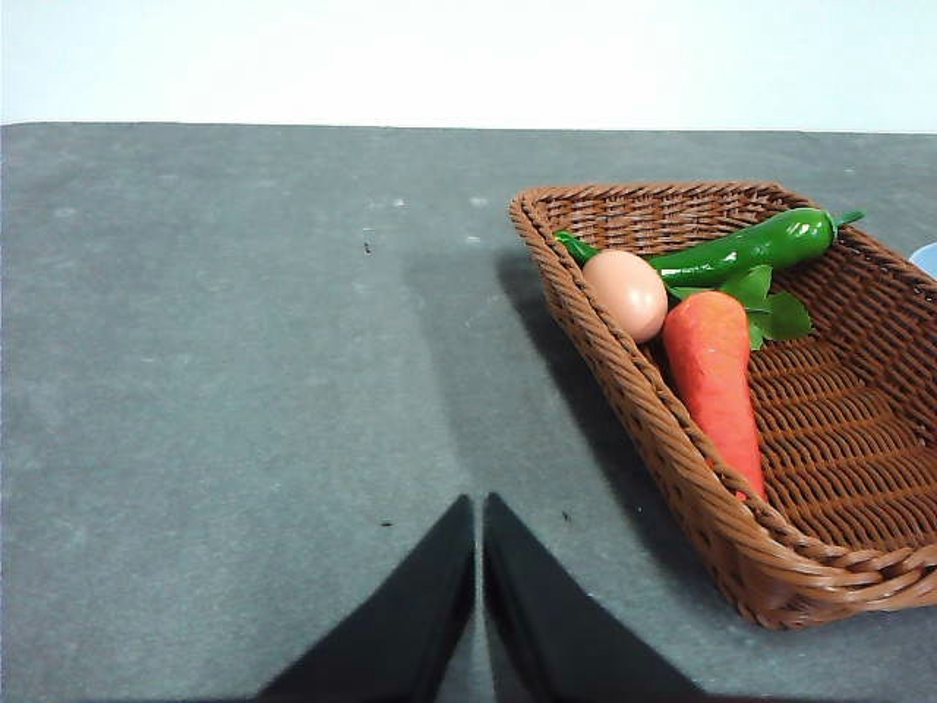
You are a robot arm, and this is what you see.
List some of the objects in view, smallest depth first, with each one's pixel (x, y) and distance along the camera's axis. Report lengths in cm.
1. orange carrot: [706, 337]; 31.3 cm
2. brown wicker basket: [846, 412]; 33.6 cm
3. brown egg: [627, 286]; 34.8 cm
4. green chili pepper: [789, 237]; 38.9 cm
5. green chili pepper: [580, 251]; 40.3 cm

